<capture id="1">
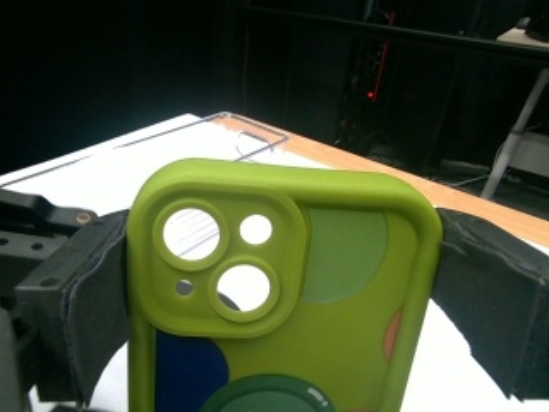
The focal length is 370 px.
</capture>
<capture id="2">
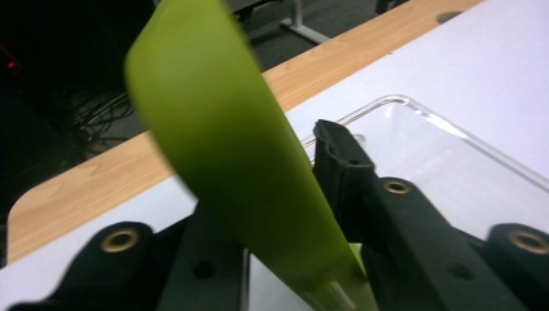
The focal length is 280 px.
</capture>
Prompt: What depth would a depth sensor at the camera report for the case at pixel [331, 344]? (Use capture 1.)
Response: Maybe 9.1 cm.

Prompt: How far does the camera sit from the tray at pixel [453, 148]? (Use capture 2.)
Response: Somewhere near 21.1 cm.

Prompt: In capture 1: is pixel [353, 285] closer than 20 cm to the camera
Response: yes

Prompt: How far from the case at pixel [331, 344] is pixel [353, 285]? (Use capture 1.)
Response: That's roughly 1.6 cm.

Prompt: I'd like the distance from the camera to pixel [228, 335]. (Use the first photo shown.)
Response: 8.6 cm, roughly.

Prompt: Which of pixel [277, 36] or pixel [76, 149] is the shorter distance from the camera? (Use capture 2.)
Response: The closer one is pixel [76, 149].

